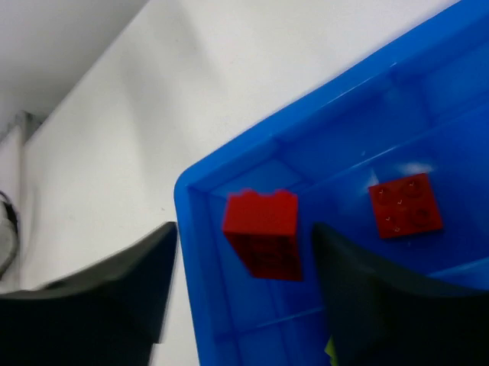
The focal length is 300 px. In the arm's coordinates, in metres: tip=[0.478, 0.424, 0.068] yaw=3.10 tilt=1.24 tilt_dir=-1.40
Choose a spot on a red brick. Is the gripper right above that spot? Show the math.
Red brick: at (261, 233)
Going straight down, the gripper lands at: (244, 230)
Offset right in the picture ≈ 0.019 m
Offset up in the picture ≈ -0.006 m
Picture right, in the arm's axes = (cos(yaw), sin(yaw)) = (cos(3.10), sin(3.10)) = (-0.999, 0.042)
Picture up, in the arm's axes = (-sin(yaw), cos(yaw)) = (-0.042, -0.999)
Move = offset right × picture right + offset up × picture up = 0.019 × (-0.999, 0.042) + (-0.006) × (-0.042, -0.999) = (-0.019, 0.007) m
New position = tip + move = (0.478, 0.424) + (-0.019, 0.007) = (0.459, 0.431) m
Length of the move = √((-0.019)² + 0.007²) = 0.02025 m
Lined up (within 0.02 m)? 0.02025 ≥ 0.02, so no
